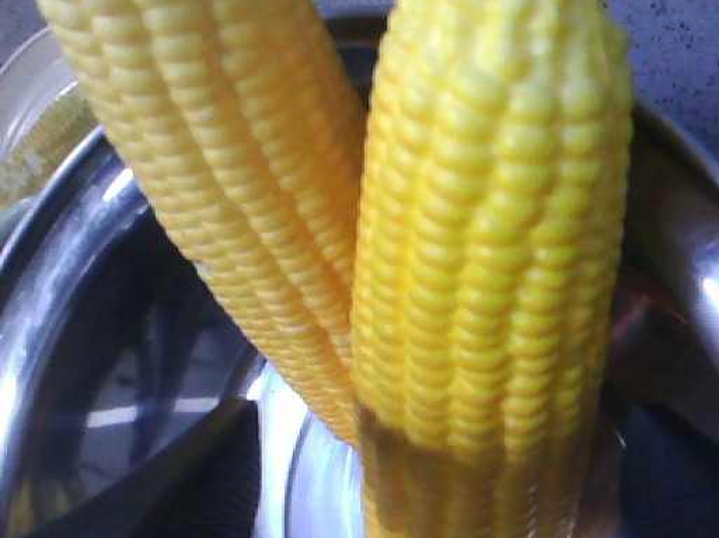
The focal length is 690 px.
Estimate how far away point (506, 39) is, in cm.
7.9
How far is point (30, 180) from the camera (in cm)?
33.4
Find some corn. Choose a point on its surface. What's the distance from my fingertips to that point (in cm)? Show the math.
Where the fingertips would meet: pixel (448, 451), depth ≈ 12.0 cm
Corn: pixel (496, 156), depth ≈ 8.3 cm
Ahead = object depth - fingertip depth = 8.3 - 12.0 = -3.7 cm
Right of the fingertips ≈ 0.6 cm
Down from the fingertips ≈ -4.5 cm
Total distance = √(ahead² + right² + down²) = √((-3.7)² + 0.6² + (-4.5)²) = 5.9 cm
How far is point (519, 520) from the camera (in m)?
0.121
